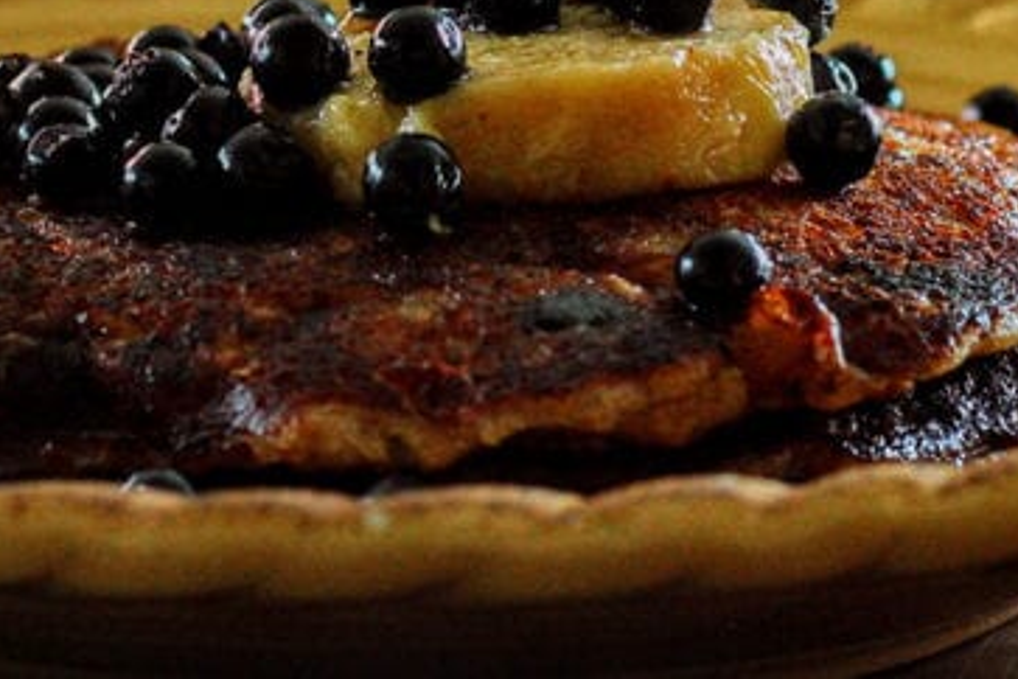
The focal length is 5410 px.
- the depth at the pancake located at (343, 321) (inches)?
- Somewhere near 18.3 in.
- How far is it from the pancake located at (343, 321) over to the pat of butter located at (581, 110) (inches)?
- About 1.5 in, straight-line.
- How far off is the pat of butter from whoever took this picture (inches)?
- Depth: 19.4 in.
- Guess how far pixel (455, 262) is from the lens. Give it in inches.
- I'd say 18.9 in.
- How far does pixel (197, 150) sit from pixel (248, 382) (inches)?
- Approximately 1.6 in.
- Roughly how far is pixel (248, 324) from pixel (455, 262) in the actual scene (inches)?
- Approximately 0.9 in.
- If I'm looking through this camera, how far away is pixel (248, 382) (inches)?
- Pixel (248, 382) sits about 18.0 in away.
- Give me the depth of pixel (197, 150). Give it in inches.
- Around 19.4 in.
